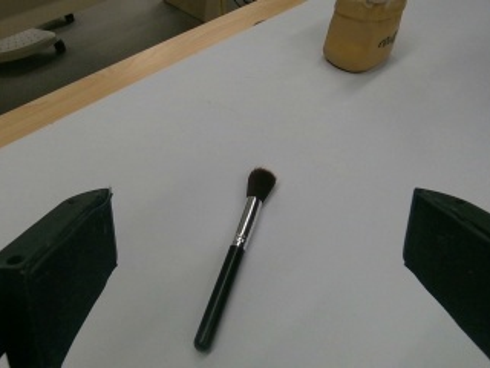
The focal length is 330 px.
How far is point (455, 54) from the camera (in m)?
0.40
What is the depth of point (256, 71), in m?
0.41
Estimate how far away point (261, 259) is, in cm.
25.1
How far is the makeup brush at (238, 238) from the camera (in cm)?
25.0
